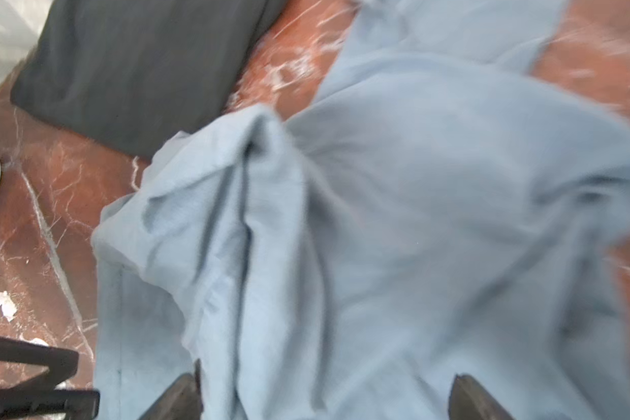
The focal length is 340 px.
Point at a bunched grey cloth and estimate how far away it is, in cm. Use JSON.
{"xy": [426, 203], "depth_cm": 25.2}
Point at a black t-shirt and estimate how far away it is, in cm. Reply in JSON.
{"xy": [152, 35], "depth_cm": 34.1}
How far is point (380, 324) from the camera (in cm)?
22.9
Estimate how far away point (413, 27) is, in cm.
31.1
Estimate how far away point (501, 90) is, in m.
0.268
